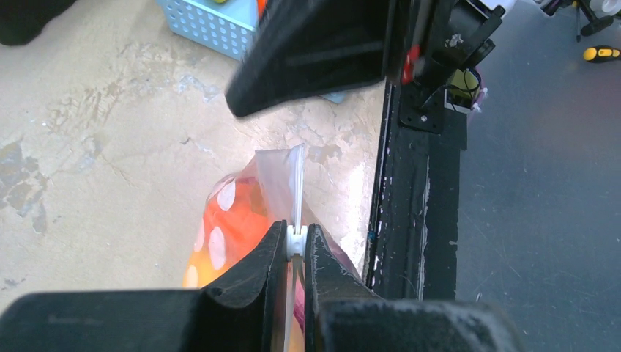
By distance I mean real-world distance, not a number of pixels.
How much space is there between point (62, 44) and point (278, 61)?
436mm

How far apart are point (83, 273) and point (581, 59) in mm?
865

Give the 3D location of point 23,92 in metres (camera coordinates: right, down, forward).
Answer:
(-0.358, -0.105, 0.385)

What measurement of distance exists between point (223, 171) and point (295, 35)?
0.957ft

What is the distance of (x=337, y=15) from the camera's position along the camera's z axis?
138 mm

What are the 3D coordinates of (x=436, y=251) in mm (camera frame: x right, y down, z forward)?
(162, 97, 416)

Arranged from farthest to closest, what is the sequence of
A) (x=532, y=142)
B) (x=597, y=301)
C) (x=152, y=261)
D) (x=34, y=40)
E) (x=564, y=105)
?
(x=564, y=105)
(x=532, y=142)
(x=597, y=301)
(x=34, y=40)
(x=152, y=261)

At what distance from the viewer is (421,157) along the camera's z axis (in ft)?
1.51

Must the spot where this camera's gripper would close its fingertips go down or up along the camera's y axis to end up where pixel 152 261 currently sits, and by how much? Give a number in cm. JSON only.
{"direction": "down", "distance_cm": 7.0}

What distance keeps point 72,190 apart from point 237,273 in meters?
0.38

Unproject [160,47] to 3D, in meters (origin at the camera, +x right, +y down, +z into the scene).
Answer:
(-0.217, -0.183, 0.442)

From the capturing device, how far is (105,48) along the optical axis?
1.394 ft

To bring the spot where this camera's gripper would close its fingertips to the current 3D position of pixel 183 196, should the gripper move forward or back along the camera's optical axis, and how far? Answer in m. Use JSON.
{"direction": "forward", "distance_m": 0.234}

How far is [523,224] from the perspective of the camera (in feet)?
1.50

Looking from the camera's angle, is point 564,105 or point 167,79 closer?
point 167,79

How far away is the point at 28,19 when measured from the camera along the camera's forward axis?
0.39 metres

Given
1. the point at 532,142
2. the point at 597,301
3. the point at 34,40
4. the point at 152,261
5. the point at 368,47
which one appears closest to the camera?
the point at 368,47

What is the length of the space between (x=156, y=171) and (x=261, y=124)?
0.481 feet

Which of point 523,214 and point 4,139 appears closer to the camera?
point 4,139

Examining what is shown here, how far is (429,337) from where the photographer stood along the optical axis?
0.03 metres

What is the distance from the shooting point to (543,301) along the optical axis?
0.42m

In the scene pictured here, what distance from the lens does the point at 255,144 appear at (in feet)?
1.39

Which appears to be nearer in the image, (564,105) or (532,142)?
(532,142)

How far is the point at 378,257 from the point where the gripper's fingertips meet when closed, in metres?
0.28

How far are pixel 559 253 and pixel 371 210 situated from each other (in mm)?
285

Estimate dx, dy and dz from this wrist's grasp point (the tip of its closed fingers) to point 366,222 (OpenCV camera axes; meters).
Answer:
(0.076, 0.035, 0.271)

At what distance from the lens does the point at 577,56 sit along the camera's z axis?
1.964 feet
